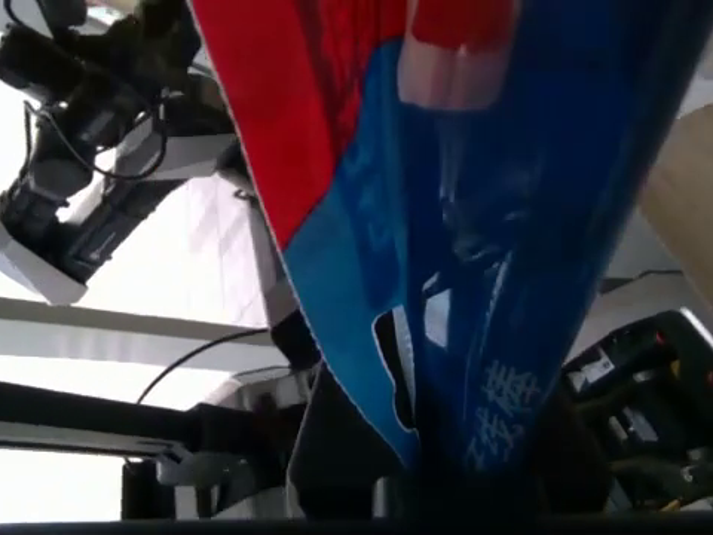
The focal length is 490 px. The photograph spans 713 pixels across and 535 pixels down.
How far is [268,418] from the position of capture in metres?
0.451

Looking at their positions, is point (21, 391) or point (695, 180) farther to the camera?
point (695, 180)

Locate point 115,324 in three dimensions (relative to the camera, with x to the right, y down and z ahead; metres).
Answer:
(-0.751, 0.179, 1.533)

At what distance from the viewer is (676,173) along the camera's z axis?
0.398m

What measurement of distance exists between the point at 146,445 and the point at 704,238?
1.526ft

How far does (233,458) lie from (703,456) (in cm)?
89.9

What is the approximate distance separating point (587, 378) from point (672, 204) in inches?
28.93

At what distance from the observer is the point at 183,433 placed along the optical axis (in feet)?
1.295

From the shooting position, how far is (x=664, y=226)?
39.7cm

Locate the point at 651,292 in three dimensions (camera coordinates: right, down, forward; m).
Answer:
(0.636, 0.053, 1.020)

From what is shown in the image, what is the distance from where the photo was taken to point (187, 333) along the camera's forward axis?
5.334 feet

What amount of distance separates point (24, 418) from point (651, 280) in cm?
111.8

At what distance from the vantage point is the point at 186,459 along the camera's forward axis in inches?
16.00

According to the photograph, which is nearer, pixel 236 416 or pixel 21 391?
pixel 21 391

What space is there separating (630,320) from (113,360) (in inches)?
58.07

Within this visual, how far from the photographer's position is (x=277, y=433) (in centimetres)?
44.8

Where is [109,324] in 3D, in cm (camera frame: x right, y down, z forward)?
(-76.4, 17.7, 152.2)

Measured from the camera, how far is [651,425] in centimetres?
94.2

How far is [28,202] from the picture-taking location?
54.3 centimetres

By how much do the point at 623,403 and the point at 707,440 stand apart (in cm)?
15.1
